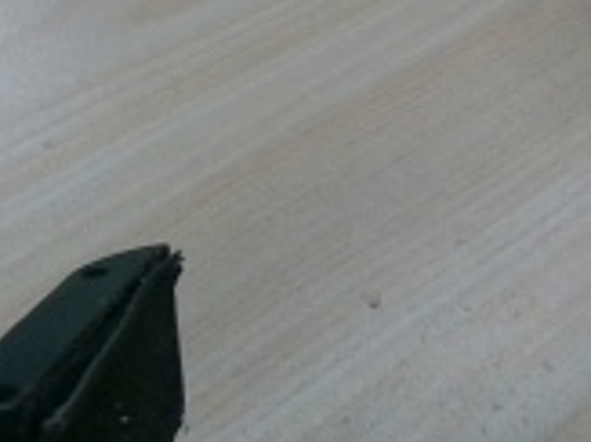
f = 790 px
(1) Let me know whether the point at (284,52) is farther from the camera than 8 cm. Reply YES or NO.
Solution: YES
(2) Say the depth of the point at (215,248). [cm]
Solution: 15.9 cm
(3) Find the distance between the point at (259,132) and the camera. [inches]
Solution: 7.0 in
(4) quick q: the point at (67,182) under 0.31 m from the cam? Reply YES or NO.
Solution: YES
